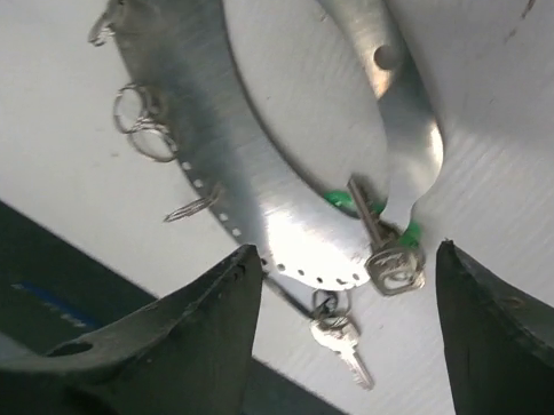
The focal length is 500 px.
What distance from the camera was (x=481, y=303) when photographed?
0.09 meters

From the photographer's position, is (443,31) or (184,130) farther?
(184,130)

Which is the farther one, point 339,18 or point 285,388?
point 285,388

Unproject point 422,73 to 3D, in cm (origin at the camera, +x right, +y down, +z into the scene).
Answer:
(5.3, -4.9, 17.2)

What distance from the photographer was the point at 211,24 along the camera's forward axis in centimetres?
19.8

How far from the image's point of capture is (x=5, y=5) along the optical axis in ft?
0.77

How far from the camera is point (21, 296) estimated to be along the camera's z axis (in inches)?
13.81

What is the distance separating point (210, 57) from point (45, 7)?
0.08 metres

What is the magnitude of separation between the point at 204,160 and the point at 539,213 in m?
0.15

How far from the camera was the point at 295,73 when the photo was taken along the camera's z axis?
194 mm

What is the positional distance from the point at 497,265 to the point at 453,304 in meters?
0.10

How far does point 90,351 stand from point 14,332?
0.35 m

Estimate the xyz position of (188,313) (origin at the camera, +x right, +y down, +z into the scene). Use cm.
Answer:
(-1.5, 1.9, 9.3)

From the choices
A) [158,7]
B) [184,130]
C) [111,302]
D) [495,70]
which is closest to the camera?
[495,70]

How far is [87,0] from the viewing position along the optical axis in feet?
0.71

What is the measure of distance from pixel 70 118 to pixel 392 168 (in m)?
0.16

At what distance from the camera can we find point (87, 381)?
5.5 centimetres

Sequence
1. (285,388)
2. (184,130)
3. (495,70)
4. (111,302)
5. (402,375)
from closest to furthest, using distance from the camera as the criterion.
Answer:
(495,70) < (184,130) < (402,375) < (285,388) < (111,302)

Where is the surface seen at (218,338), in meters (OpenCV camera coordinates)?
(-0.011, 0.026, 0.102)

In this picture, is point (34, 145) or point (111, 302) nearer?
point (34, 145)

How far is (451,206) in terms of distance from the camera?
193 mm

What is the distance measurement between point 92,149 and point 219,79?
0.09 metres

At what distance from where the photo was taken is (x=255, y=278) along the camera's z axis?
137mm
